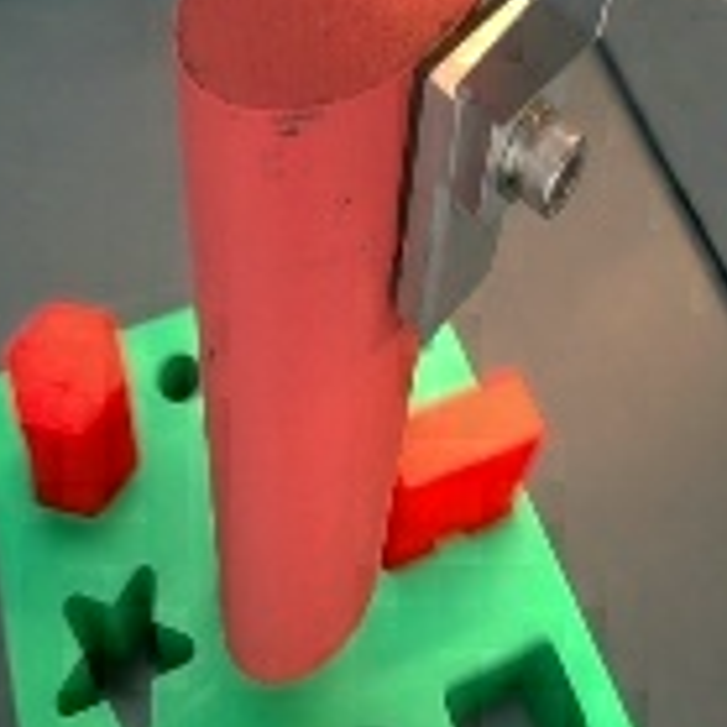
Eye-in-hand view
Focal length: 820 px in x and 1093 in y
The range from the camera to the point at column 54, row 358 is 12.7 inches.
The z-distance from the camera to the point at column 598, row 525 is 17.2 inches.
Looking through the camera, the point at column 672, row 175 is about 22.2 inches away.
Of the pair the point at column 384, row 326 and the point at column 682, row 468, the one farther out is the point at column 682, row 468.
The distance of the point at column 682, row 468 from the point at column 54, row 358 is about 13.0 inches.
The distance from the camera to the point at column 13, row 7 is 22.3 inches.
